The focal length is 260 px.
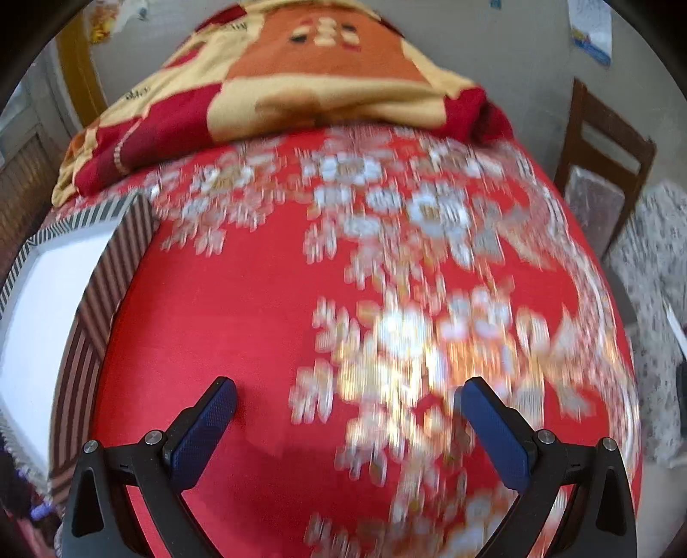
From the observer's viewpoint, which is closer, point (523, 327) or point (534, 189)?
point (523, 327)

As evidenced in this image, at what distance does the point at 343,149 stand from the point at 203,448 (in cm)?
24.2

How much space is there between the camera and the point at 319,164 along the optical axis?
0.655 ft

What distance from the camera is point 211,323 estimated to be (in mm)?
131

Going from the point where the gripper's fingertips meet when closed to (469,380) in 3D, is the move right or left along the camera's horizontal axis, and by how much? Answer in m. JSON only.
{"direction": "right", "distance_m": 0.053}

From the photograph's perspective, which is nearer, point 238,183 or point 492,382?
point 492,382

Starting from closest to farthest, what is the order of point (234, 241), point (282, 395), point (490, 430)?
1. point (490, 430)
2. point (282, 395)
3. point (234, 241)

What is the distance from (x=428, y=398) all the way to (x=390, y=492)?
0.046 m

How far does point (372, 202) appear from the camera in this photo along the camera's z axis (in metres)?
0.174

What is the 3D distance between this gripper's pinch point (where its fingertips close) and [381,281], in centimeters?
5.4

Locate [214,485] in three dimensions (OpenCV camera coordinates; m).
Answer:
(-0.061, 0.084, 0.090)

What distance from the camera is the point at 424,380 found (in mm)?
116

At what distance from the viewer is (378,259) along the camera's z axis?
0.149 metres

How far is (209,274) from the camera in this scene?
0.482ft

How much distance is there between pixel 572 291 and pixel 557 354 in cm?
5.8

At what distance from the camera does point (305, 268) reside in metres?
0.147

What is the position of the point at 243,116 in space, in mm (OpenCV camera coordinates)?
(-103, -190, 203)

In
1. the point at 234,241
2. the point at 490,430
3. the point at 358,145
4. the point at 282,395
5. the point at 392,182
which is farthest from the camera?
the point at 358,145

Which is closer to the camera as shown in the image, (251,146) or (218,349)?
(218,349)

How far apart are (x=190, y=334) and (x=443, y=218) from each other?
175 millimetres

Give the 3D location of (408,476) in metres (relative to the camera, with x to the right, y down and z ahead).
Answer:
(0.027, 0.074, 0.094)

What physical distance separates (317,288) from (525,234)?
0.160 meters

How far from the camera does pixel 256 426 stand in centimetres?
10.6

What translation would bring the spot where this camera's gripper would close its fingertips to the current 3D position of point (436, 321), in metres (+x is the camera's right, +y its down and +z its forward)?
(0.045, -0.028, 0.001)

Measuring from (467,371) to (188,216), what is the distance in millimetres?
220

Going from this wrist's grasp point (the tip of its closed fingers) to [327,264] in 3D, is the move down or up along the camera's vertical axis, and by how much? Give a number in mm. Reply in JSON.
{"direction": "up", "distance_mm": 59}

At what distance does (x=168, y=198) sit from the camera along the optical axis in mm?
192
